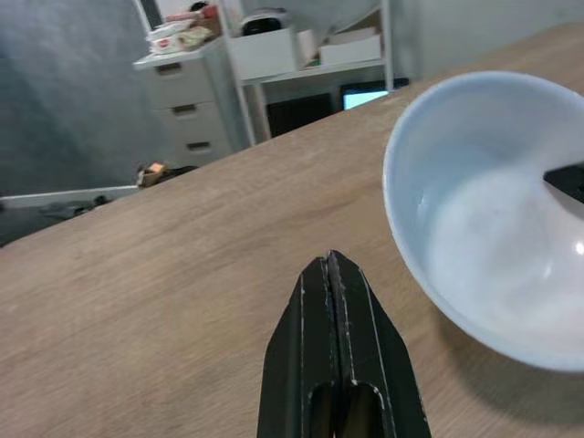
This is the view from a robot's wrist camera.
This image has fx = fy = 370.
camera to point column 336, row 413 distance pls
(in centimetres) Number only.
6.8

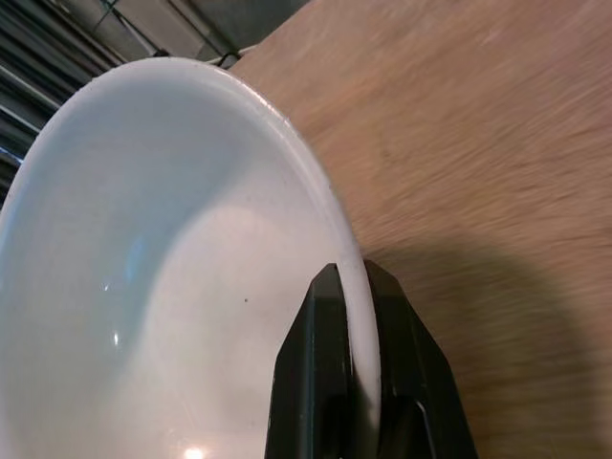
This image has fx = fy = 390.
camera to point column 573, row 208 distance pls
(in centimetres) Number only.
11.8

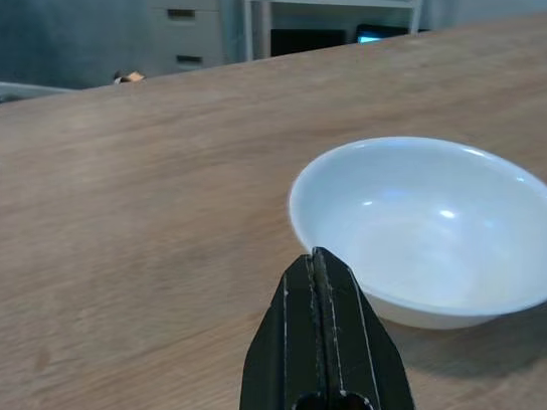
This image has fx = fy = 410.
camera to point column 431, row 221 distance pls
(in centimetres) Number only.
26.7

